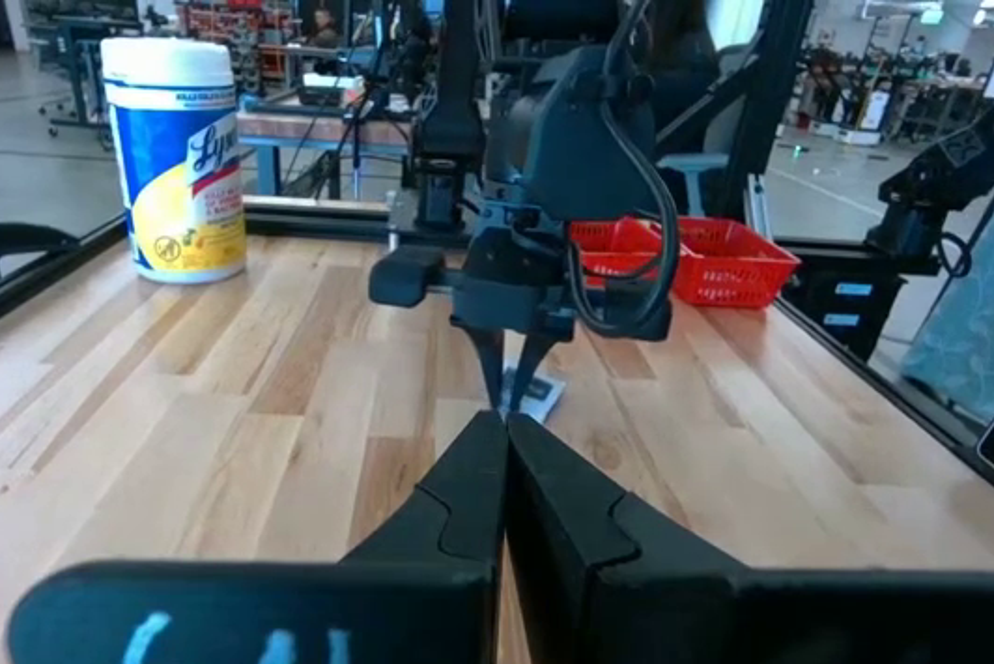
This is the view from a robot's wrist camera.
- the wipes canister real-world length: 20.8 centimetres
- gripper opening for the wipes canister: 10.3 centimetres
